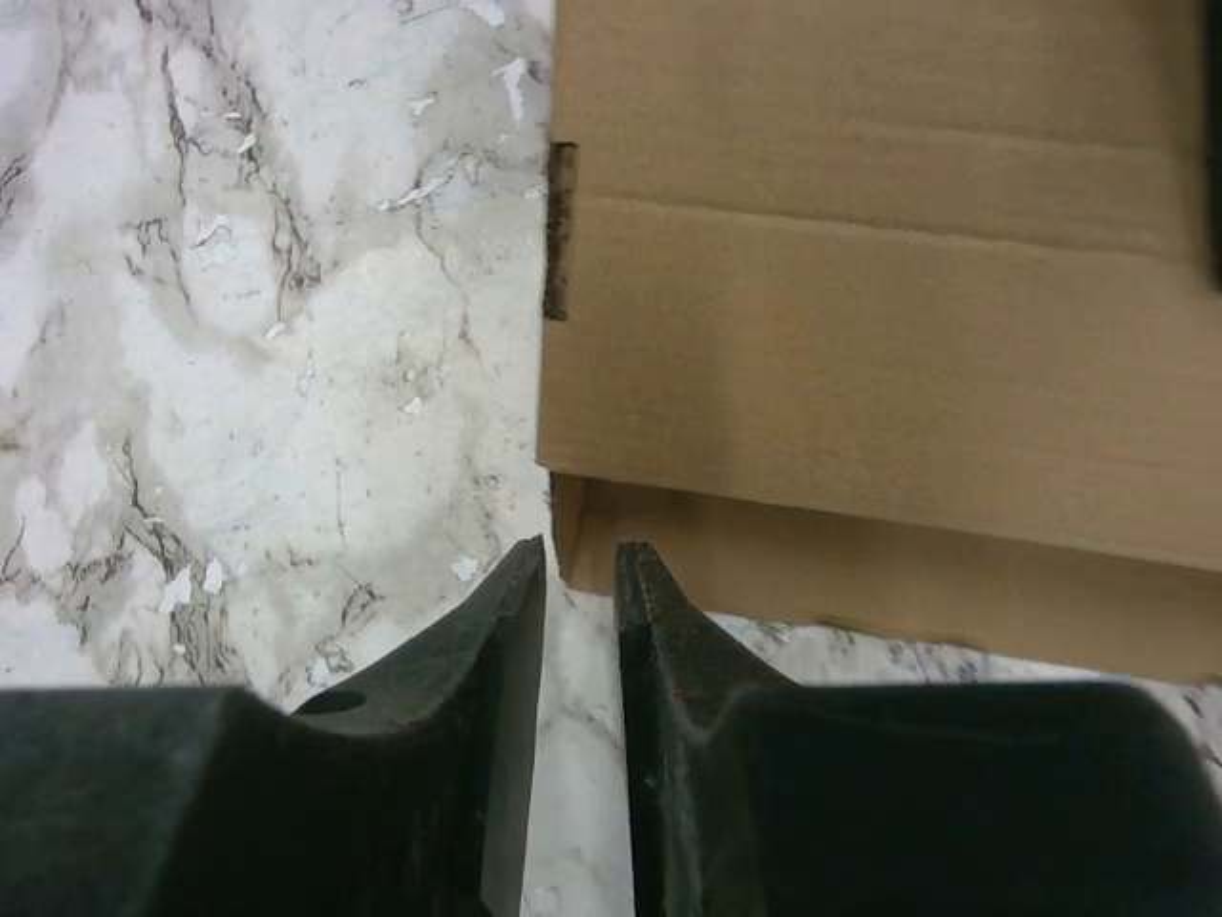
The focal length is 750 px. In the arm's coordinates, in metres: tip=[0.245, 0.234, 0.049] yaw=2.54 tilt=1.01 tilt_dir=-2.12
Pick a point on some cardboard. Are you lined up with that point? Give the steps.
Cardboard: at (881, 276)
Spot straight below the gripper: (596, 554)
Error right in the image ≈ 0.052 m
Error up in the image ≈ 0.044 m
Image right, in the arm's axes = (cos(yaw), sin(yaw)) = (cos(2.54), sin(2.54)) = (-0.824, 0.566)
Image up, in the arm's axes = (-sin(yaw), cos(yaw)) = (-0.566, -0.824)
Move = error right × image right + error up × image up = 0.052 × (-0.824, 0.566) + 0.044 × (-0.566, -0.824) = (-0.068, -0.007) m
Target = tip + move = (0.245, 0.234) + (-0.068, -0.007) = (0.177, 0.227) m
Distance to move = √((-0.068)² + (-0.007)²) = 0.068 m
Lined up (within 0.02 m)? 0.068 ≥ 0.02, so no
